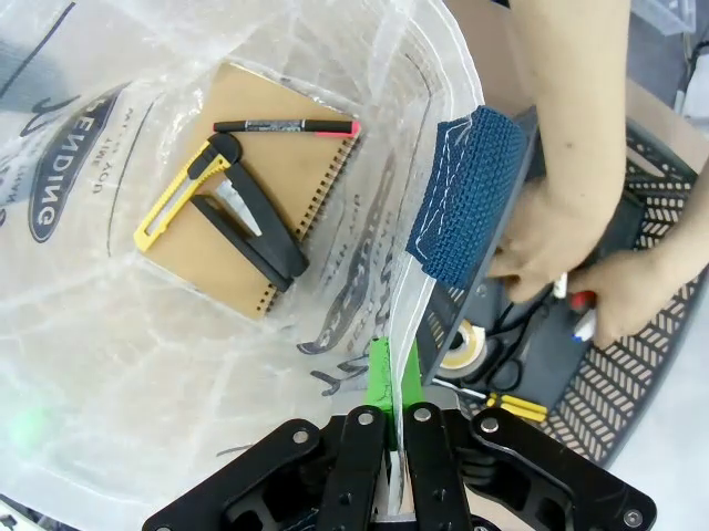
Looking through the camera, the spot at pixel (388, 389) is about 120 mm away.
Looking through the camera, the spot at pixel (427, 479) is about 80 mm away.
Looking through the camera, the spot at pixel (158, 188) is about 288 mm away.
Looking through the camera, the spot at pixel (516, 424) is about 95 mm away.
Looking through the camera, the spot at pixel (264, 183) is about 281 mm away.
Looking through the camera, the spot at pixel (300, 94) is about 274 mm away.
